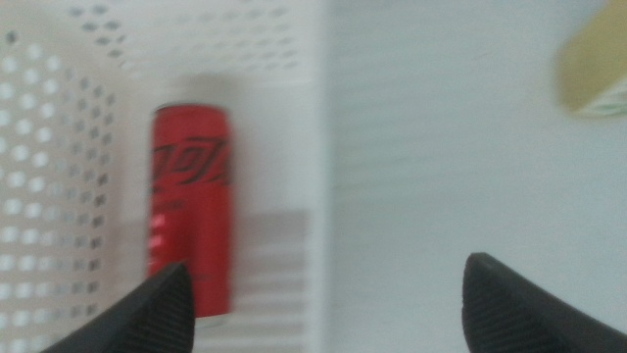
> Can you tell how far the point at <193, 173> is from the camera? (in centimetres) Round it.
Roughly 27 centimetres.
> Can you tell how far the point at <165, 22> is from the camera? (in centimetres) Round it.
Roughly 27 centimetres.
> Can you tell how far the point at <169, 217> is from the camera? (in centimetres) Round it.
Roughly 27 centimetres.
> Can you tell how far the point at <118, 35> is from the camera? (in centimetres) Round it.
Roughly 28 centimetres.
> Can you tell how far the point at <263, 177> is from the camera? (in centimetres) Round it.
Roughly 33 centimetres.
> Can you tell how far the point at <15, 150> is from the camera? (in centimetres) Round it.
Roughly 24 centimetres.
